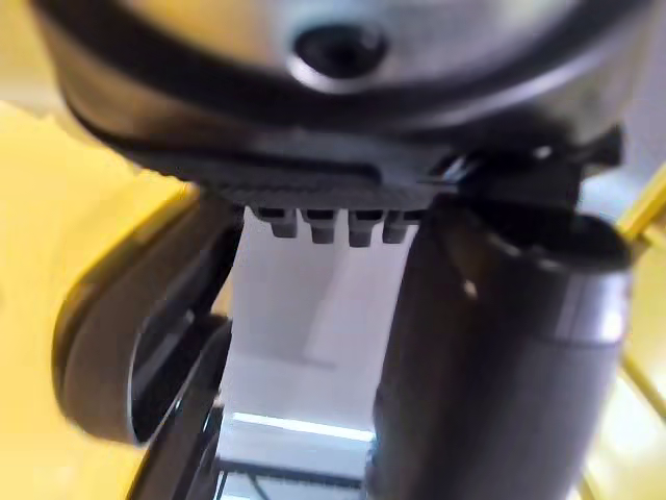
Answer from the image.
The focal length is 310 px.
In three-dimensional space, how far apart are the spot at pixel x=521, y=233 and the spot at pixel x=497, y=58 (centimetres)? Answer in a sentence.
Answer:
My estimate is 2.5 cm.
How far apart, point to point, are the spot at pixel x=542, y=303 and the spot at pixel x=211, y=47 (centimetres)? Tell me briefly.
Answer:
Roughly 5.8 cm in a straight line.
What distance is there between the spot at pixel x=552, y=428 and the spot at pixel x=429, y=284 (centimetres)? Tell me briefly.
Answer:
Roughly 2.9 cm.
So how far away from us is the spot at pixel x=429, y=284 in this picture (centimetres)? Answer in a sentence.
Answer:
I'd estimate 5.7 cm.
Depth to the spot at pixel x=497, y=58, please. Use centimetres. Answer in a sentence.
Answer:
I'd say 4.2 cm.
closer to camera: the spot at pixel x=211, y=47 or the spot at pixel x=67, y=132? Answer in a sentence.
Answer:
The spot at pixel x=211, y=47 is in front.
